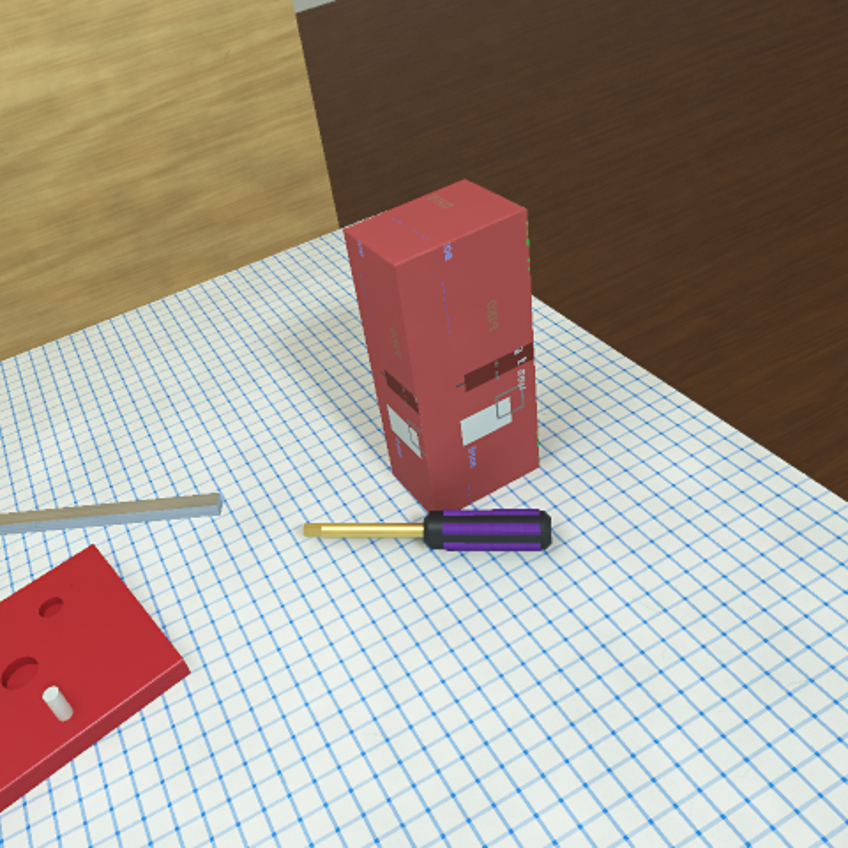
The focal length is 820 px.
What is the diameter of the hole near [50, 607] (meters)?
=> 0.013
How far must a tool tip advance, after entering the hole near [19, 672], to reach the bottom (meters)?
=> 0.006
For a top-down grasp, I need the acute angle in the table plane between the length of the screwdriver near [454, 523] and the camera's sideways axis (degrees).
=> 6
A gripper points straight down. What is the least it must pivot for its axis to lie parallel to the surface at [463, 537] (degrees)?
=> 23
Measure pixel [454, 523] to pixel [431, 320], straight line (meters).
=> 0.103
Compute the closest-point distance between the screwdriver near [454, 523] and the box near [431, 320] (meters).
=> 0.004
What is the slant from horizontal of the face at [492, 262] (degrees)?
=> 90
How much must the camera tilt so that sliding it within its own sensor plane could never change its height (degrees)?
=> 50
